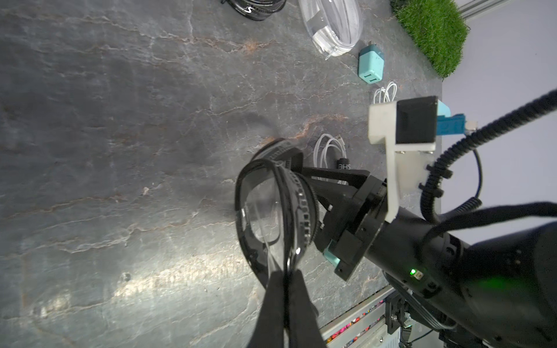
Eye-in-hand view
- width across the teal plug @ x=372, y=57: 4.3 cm
